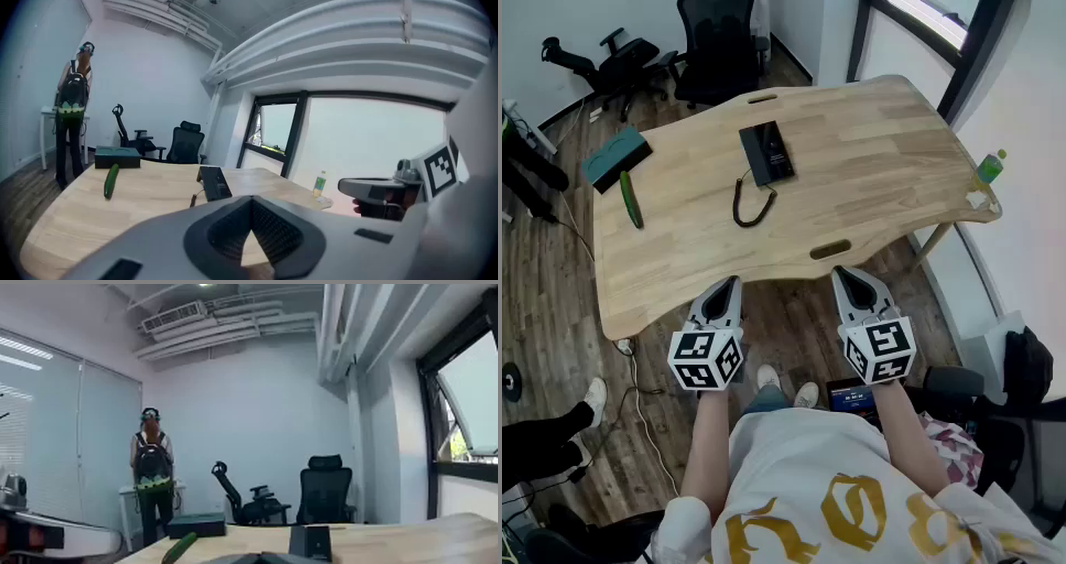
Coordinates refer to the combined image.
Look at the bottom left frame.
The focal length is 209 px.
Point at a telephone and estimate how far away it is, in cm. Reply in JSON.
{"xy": [312, 541], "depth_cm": 55.3}
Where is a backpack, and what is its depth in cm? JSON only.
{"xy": [152, 466], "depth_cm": 169.4}
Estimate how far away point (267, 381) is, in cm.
278.4
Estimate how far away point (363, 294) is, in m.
1.002
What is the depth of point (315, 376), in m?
2.653
